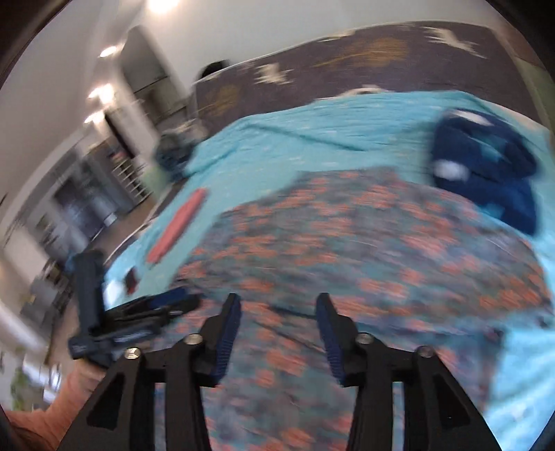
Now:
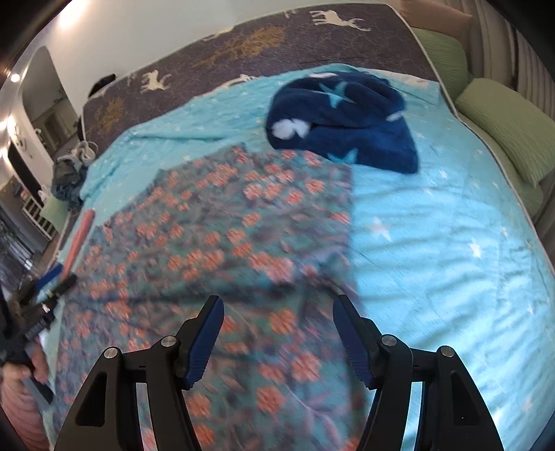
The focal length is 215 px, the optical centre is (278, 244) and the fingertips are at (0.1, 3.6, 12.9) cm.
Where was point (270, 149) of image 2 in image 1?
[430, 184]
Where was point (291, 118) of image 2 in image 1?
[457, 161]
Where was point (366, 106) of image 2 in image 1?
[515, 167]
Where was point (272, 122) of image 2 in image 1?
[435, 159]
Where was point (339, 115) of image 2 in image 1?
[494, 170]
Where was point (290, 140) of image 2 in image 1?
[453, 182]
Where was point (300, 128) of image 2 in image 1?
[464, 174]
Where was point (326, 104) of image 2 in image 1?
[482, 154]
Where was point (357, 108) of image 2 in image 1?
[509, 167]
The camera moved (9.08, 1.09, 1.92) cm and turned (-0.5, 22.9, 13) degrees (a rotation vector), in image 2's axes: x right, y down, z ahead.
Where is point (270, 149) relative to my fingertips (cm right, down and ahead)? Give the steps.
Match in image 1: (430, 184)
Lens distortion: too large to triangulate
Estimated depth ≈ 27.9 cm
Right of the camera ≈ -1.1 cm
Down from the camera ≈ -13.3 cm
Offset = (right, down, depth) - fingertips = (-1.1, -13.3, 27.9) - (0.1, 3.6, 12.9) = (-1.2, -16.9, 15.0) cm
Between the fingers? no
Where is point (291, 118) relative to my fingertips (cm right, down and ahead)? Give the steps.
Match in image 1: (457, 161)
Lens distortion: too large to triangulate
Estimated depth ≈ 23.5 cm
Right of the camera ≈ 1.6 cm
Down from the camera ≈ -15.8 cm
Offset = (right, down, depth) - fingertips = (1.6, -15.8, 23.5) - (0.1, 3.6, 12.9) = (1.5, -19.4, 10.6) cm
Between the fingers? no
